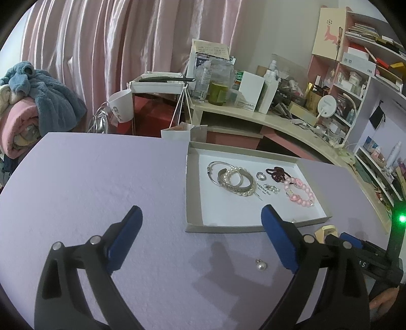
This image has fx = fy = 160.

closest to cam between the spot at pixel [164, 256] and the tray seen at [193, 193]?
The spot at pixel [164, 256]

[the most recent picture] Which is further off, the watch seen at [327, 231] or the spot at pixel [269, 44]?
The spot at pixel [269, 44]

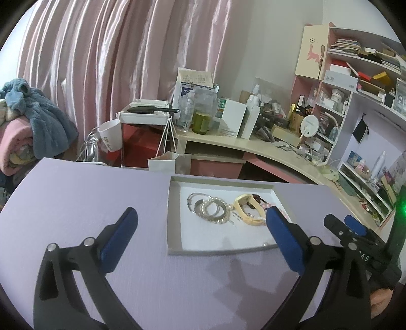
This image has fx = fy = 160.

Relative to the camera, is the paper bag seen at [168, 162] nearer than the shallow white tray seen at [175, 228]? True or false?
False

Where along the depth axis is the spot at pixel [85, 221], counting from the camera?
8.7in

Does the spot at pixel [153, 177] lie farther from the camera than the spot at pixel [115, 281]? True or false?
True

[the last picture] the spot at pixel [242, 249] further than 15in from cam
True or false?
False

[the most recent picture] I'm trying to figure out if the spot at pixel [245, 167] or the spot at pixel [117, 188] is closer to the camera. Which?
The spot at pixel [117, 188]

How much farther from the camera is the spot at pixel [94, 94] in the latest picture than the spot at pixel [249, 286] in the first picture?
22.7in

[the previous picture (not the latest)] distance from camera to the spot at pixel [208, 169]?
11.8in

